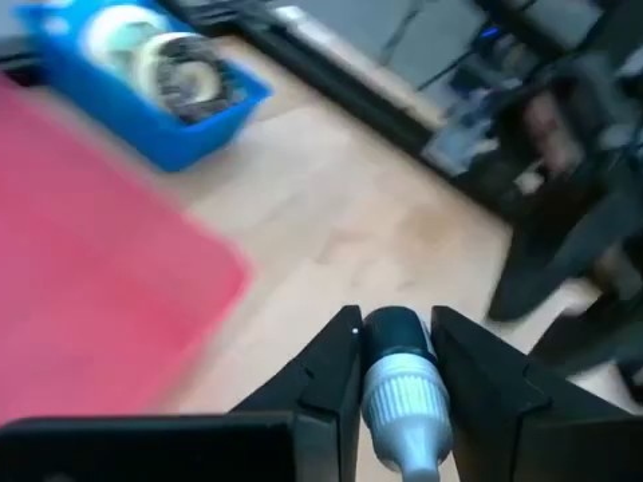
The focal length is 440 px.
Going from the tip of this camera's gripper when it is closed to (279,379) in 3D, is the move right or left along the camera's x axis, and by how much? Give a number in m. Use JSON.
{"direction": "left", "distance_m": 0.025}

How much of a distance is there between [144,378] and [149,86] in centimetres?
20.6

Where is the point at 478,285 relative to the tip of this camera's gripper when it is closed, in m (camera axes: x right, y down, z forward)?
(0.134, 0.023, 0.301)

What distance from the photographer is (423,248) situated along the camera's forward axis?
0.416 m

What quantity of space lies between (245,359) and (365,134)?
321 mm

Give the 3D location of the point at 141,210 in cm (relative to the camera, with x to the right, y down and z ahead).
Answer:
(-10.3, -1.7, 25.7)

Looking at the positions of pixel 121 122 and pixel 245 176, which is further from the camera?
pixel 245 176

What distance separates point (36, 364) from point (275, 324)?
13.3 centimetres

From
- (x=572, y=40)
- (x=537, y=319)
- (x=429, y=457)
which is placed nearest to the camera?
(x=429, y=457)

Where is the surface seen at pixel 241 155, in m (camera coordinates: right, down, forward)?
(-0.071, -0.077, 0.400)

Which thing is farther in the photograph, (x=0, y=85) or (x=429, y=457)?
(x=0, y=85)

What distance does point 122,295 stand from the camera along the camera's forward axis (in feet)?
0.891

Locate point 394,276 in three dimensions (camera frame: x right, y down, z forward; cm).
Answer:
(6.4, 3.1, 37.5)

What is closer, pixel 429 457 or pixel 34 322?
pixel 429 457

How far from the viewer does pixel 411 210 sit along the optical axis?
447 mm

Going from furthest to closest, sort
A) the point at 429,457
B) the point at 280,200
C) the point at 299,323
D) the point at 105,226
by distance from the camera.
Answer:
the point at 280,200 → the point at 299,323 → the point at 105,226 → the point at 429,457

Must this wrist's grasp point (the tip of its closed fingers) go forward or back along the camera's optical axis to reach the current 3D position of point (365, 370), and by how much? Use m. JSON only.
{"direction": "back", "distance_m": 0.022}

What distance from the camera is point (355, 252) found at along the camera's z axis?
37.5 cm

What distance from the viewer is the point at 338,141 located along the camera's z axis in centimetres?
47.7

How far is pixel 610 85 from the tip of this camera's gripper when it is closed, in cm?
14.4

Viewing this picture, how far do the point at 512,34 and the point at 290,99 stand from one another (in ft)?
1.680

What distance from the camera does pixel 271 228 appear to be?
356mm

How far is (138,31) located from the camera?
330 millimetres

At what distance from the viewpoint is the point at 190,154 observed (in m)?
0.343

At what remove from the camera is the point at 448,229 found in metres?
0.451

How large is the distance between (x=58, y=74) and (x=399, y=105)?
1.239 ft

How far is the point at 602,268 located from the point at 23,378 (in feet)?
0.949
